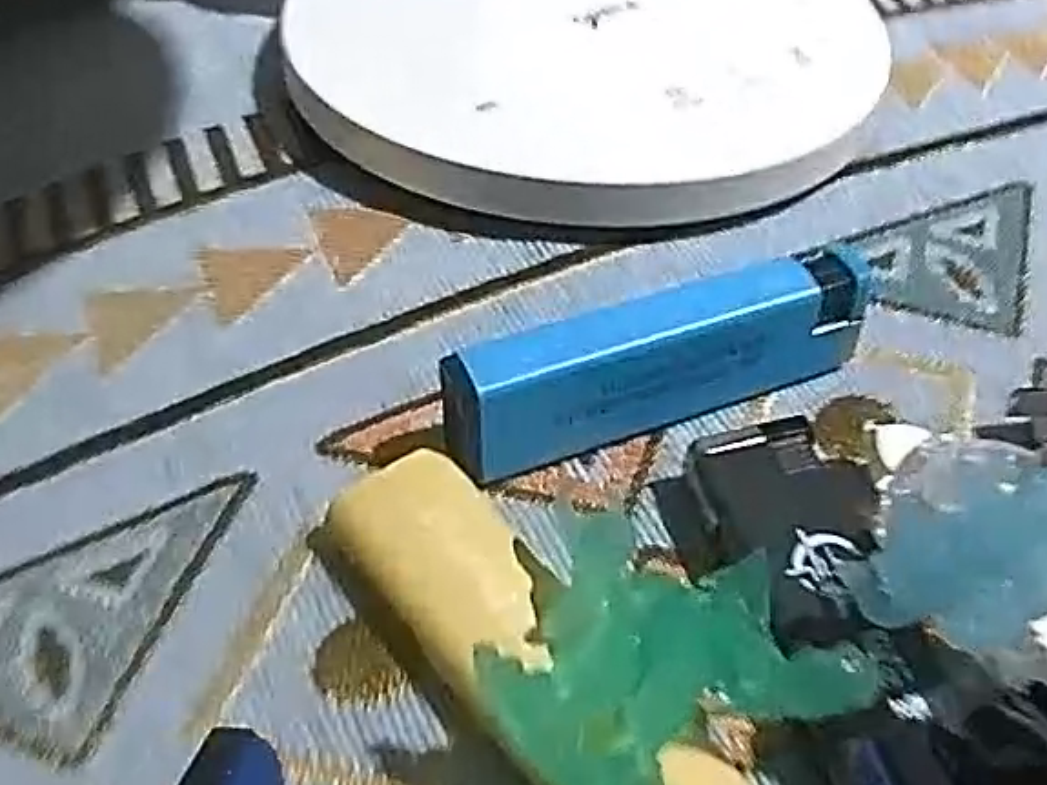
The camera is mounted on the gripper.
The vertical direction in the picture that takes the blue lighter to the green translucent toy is down.
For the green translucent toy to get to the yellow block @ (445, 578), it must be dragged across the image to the left.
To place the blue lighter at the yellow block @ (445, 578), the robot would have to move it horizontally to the left in the image.
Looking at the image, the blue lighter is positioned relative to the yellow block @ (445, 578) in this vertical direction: up.
